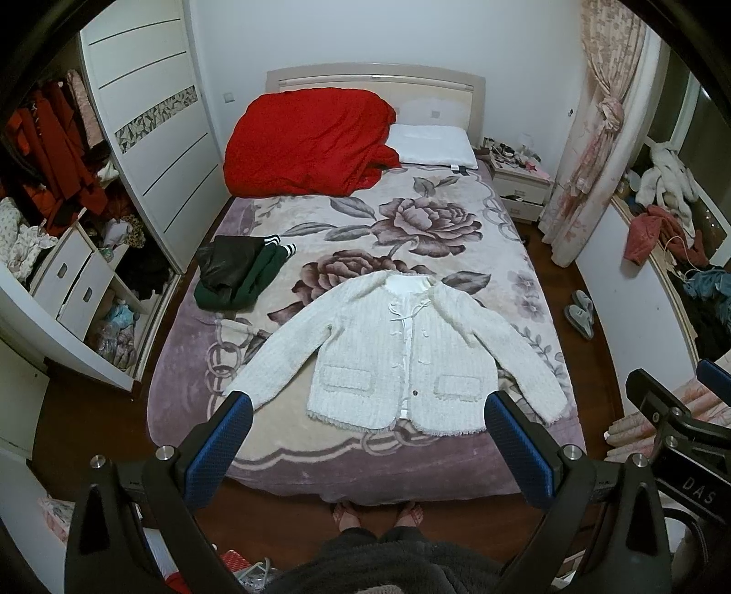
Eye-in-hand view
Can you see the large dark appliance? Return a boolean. False
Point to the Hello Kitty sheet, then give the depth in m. Not in view.
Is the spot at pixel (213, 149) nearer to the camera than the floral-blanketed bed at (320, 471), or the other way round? The floral-blanketed bed at (320, 471).
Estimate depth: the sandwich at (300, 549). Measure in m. Not in view.
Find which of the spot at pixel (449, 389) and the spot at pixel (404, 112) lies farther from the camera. The spot at pixel (404, 112).
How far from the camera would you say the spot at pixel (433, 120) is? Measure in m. 1.39m.
